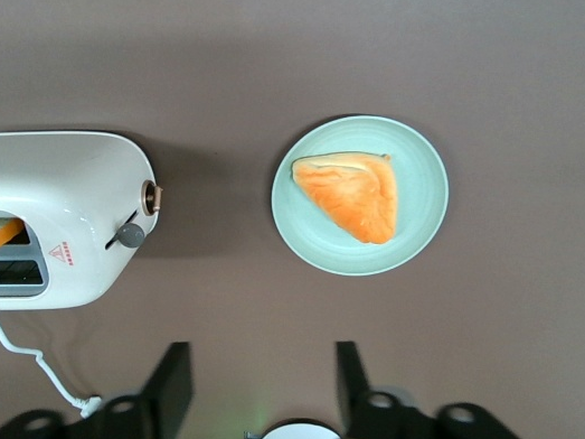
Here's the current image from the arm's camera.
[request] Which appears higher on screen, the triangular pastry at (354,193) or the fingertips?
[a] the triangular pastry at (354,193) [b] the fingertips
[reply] [a]
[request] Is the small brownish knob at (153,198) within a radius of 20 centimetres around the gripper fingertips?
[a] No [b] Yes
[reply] [a]
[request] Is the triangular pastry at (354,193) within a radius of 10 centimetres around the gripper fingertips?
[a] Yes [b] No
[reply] [b]
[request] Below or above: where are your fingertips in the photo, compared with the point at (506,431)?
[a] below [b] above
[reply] [b]
